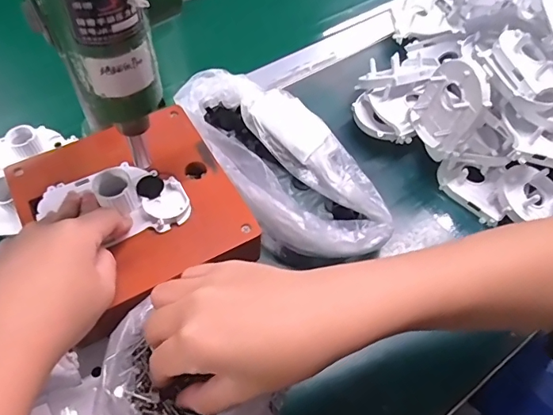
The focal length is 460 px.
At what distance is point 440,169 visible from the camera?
462 millimetres

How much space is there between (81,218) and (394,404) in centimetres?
25.7

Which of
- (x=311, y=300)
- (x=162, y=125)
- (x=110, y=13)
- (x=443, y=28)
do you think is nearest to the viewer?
(x=110, y=13)

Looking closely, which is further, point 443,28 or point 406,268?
point 443,28

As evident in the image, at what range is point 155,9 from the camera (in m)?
0.247

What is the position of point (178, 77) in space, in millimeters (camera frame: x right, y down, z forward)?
(-230, -306, 1074)

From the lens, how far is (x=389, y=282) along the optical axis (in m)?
0.262

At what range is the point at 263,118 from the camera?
0.452m

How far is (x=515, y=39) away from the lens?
1.412ft

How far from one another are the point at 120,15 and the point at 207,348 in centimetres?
16.4

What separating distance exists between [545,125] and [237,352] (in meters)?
0.357

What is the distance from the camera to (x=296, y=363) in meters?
0.240

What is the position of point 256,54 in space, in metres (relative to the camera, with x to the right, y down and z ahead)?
(-0.097, -0.735, 2.194)

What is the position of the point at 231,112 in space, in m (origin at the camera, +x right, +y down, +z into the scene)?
(-0.047, -0.099, 0.479)

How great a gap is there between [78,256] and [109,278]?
31 millimetres

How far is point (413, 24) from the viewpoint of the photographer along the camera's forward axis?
0.551m

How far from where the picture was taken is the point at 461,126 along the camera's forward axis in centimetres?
41.3

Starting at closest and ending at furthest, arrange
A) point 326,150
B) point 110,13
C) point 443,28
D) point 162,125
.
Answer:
point 110,13 → point 162,125 → point 326,150 → point 443,28

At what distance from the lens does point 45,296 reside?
23.6 cm

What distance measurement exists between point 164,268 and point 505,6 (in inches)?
15.76

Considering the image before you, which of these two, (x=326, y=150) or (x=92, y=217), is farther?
(x=326, y=150)

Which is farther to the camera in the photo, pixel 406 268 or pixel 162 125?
pixel 162 125

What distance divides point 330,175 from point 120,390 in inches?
10.03
